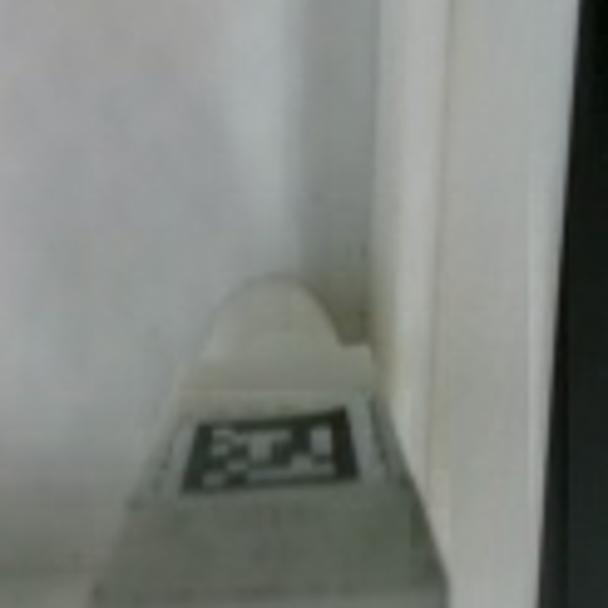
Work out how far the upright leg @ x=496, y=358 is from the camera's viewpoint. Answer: Estimated at 13.7 cm.
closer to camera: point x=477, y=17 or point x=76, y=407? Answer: Looks like point x=477, y=17.
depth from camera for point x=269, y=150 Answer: Somewhere near 15.4 cm.
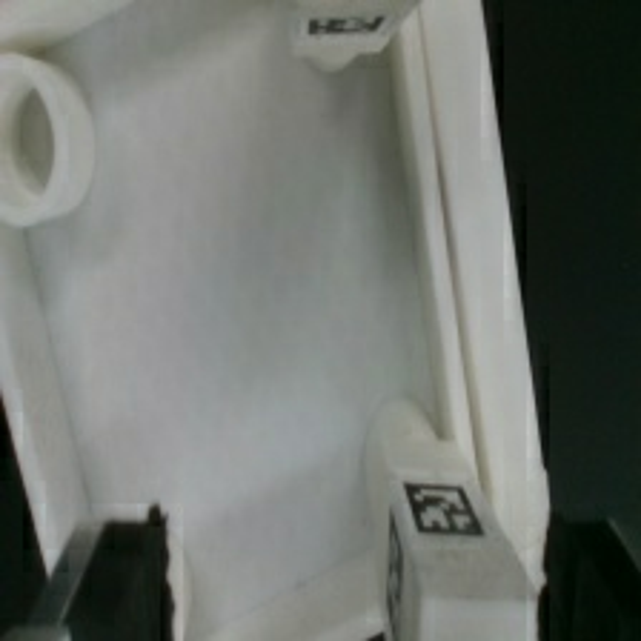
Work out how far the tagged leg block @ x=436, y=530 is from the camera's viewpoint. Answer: Estimated at 13.3 cm.
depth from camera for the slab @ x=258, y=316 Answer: Somewhere near 18.9 cm.
